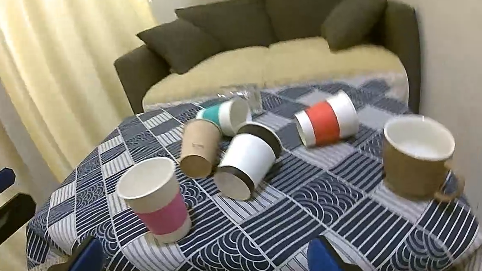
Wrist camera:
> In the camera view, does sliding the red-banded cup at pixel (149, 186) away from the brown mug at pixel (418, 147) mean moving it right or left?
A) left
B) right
A
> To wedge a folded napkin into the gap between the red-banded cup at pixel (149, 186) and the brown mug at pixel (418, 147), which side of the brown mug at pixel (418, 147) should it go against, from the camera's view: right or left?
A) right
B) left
B
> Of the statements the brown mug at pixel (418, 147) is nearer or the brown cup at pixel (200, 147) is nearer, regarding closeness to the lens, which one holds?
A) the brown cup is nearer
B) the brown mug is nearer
B
